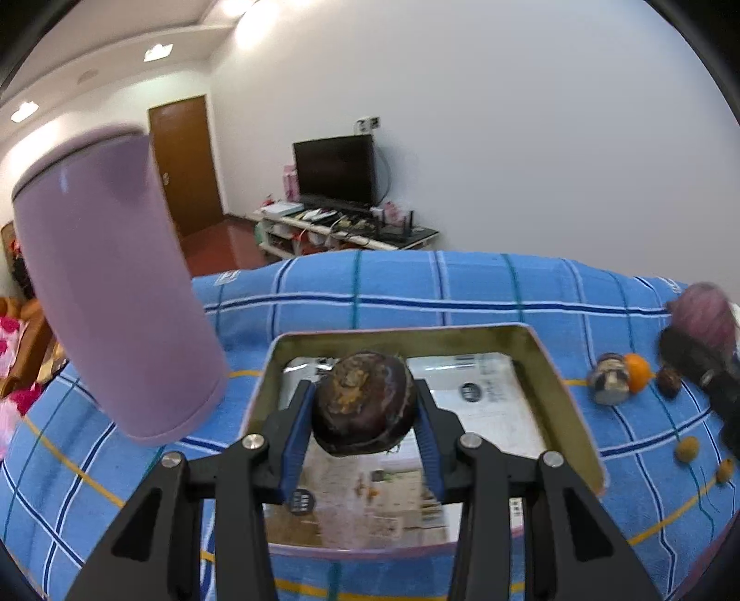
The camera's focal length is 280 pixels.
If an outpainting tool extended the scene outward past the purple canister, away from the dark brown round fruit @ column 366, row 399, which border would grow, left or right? left
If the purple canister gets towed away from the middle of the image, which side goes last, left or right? right
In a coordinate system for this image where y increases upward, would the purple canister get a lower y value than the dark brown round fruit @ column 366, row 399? no
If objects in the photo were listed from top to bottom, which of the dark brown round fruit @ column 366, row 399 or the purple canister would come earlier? the purple canister
